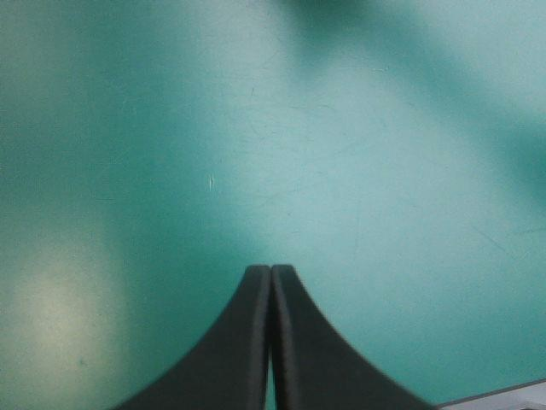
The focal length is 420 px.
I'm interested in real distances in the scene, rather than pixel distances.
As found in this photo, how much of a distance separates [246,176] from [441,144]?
5.39 inches

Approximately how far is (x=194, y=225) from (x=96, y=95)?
4.31 inches

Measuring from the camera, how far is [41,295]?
0.867ft

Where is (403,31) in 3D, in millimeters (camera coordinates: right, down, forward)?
(96, -110, 305)

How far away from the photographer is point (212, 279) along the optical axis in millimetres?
271

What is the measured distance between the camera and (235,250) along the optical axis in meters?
0.275

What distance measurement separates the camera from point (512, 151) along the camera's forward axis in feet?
0.972

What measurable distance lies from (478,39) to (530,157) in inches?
3.61

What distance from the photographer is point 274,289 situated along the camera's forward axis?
3.92 inches

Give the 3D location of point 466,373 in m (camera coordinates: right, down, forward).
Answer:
(0.125, 0.121, 0.272)

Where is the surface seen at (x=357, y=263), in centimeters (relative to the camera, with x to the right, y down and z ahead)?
(5.8, 5.2, 27.8)

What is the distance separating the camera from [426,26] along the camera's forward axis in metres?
0.307

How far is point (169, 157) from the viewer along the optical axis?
0.281 m

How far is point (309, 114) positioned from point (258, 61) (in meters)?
0.050

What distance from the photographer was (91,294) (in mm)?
266

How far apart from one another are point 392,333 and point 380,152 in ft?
0.391

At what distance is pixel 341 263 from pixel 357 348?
53 mm

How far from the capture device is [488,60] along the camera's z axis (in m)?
0.305
